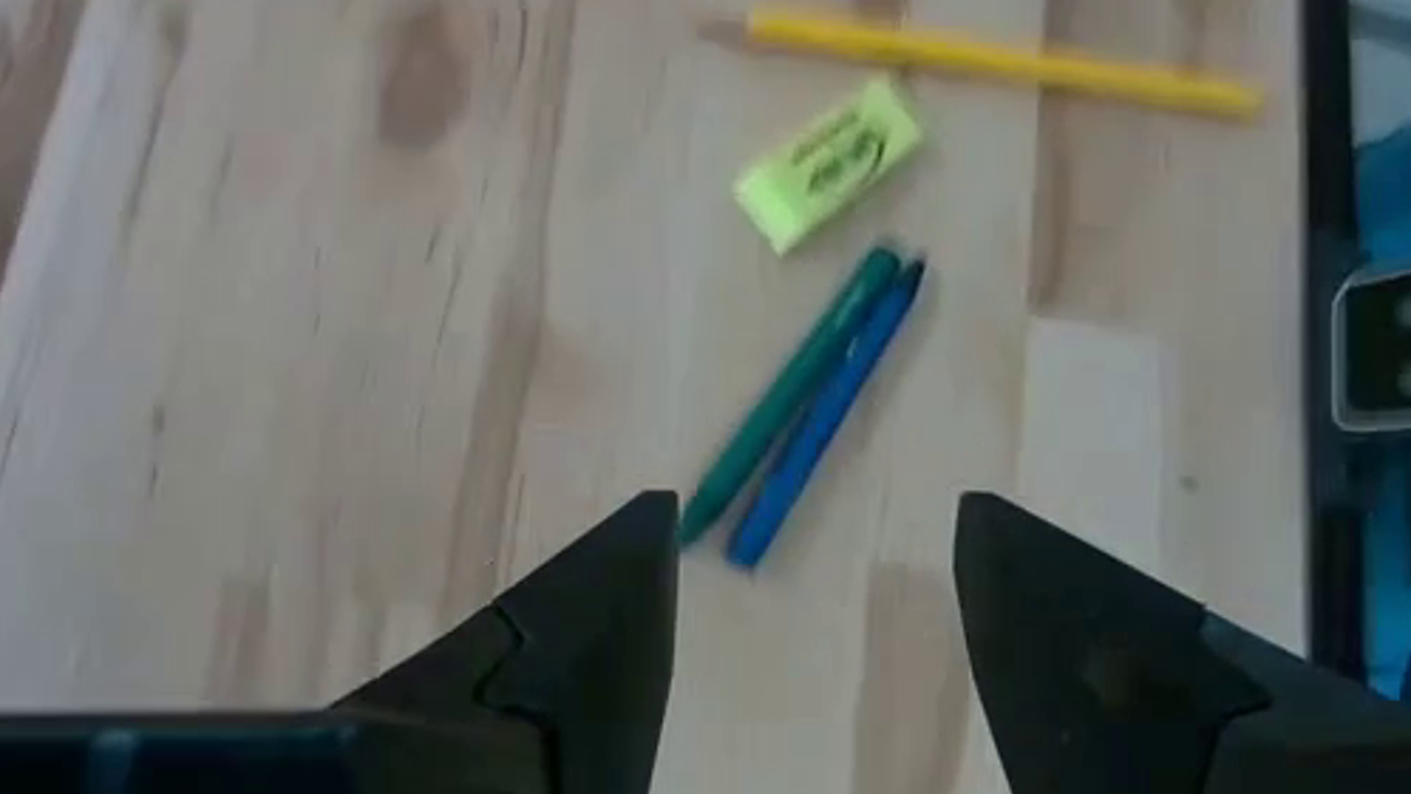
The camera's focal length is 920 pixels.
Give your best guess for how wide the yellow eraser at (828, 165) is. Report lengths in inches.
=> 0.9 in.
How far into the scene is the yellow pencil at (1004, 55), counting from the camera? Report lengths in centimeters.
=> 24.4 cm.
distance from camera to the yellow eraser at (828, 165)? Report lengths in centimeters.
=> 22.3 cm.
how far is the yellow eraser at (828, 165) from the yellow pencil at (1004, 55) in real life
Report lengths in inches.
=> 2.5 in.
